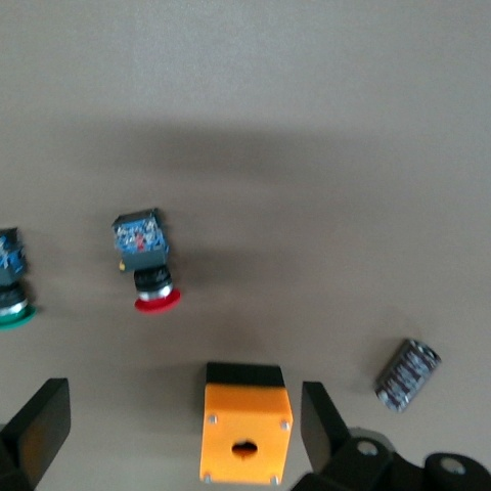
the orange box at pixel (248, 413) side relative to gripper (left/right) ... right
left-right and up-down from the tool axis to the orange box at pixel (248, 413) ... 0.038 m to the right; 0.091 m down
